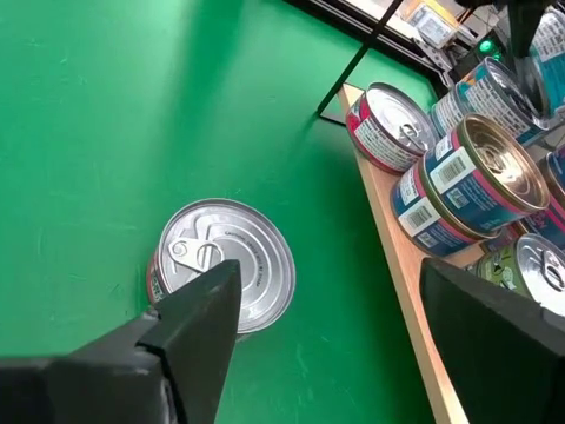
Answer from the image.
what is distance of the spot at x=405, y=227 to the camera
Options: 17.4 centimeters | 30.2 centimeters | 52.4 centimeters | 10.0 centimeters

30.2 centimeters

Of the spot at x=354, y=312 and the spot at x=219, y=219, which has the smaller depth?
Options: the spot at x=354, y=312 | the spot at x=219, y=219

the spot at x=219, y=219

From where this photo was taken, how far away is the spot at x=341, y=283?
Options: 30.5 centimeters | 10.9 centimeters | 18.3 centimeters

30.5 centimeters

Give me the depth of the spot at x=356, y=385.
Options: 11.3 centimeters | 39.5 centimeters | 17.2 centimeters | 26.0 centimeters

26.0 centimeters

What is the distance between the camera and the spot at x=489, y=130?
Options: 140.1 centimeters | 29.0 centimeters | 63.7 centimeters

29.0 centimeters

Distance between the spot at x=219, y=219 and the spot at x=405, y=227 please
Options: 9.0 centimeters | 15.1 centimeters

15.1 centimeters

